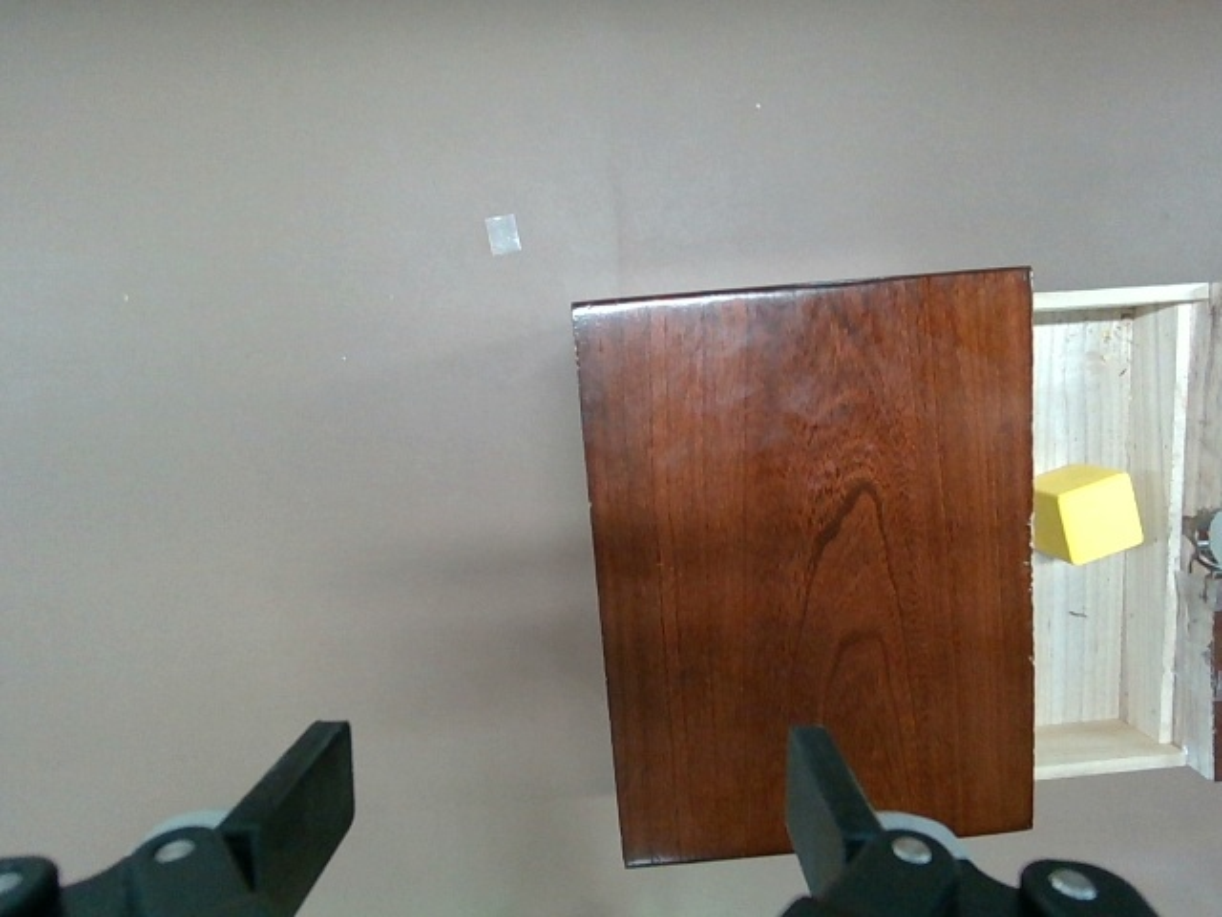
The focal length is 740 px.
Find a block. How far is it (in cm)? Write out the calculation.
Location: (1089, 520)
Endpoints: (1072, 464), (1092, 559)
Size in the image = sqrt((1092 - 1072)^2 + (559 - 464)^2) = 97 px
Physical size ≈ 6.7 cm
Depth = focal length * physical size / size in the image = 740 * 6.7 / 97 = 51.1 cm
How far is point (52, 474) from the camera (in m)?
0.633
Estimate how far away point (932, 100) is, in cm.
59.7
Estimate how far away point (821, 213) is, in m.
0.609
